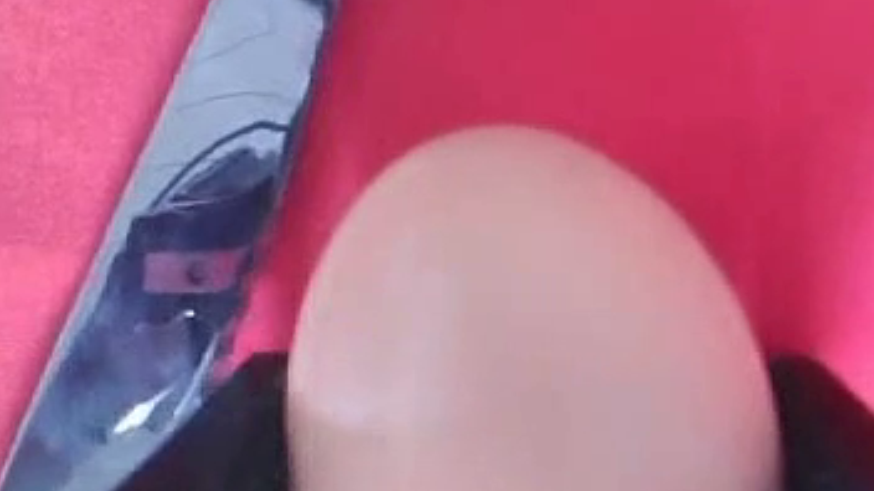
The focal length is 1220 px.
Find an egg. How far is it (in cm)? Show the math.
Pixel: (535, 440)
Endpoints: (289, 438), (775, 438)
Apparent size = 775 - 289 = 486 px
Real size ~ 4.1 cm
Depth = focal length * real size / apparent size = 1220 * 4.1 / 486 = 10.3 cm
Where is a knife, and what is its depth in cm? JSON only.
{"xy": [142, 345], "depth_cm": 12.8}
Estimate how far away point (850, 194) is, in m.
0.120
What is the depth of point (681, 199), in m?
0.121
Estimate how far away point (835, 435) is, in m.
0.098
